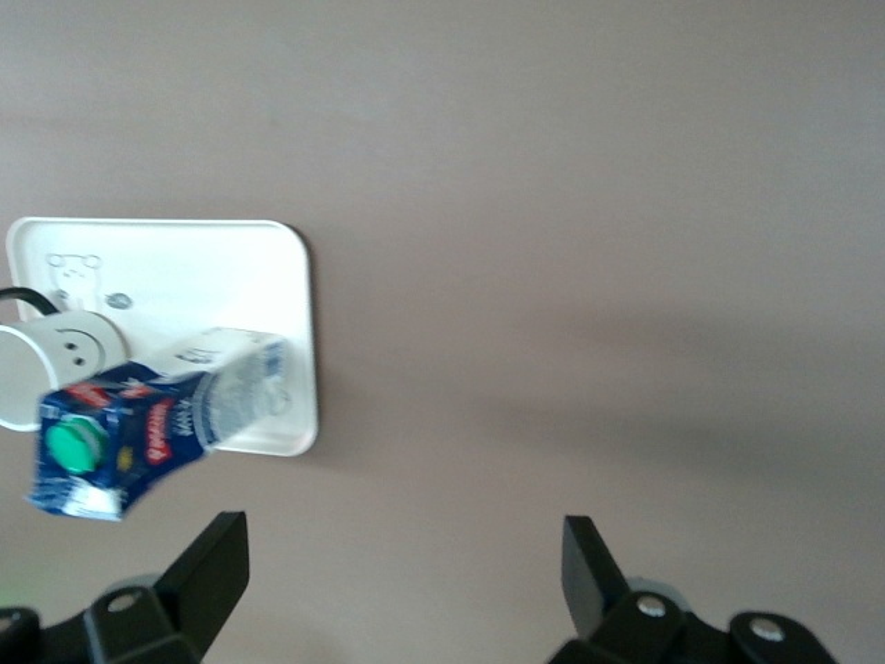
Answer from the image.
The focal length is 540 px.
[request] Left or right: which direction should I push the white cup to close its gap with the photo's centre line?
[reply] right
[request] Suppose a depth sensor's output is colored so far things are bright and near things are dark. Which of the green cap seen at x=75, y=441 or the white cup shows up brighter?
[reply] the white cup
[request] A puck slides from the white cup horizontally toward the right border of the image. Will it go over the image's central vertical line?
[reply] yes
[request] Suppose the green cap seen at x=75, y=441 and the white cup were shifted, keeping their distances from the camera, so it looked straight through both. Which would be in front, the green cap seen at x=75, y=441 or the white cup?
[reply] the green cap
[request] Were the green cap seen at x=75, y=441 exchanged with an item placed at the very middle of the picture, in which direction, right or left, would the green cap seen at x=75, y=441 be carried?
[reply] right
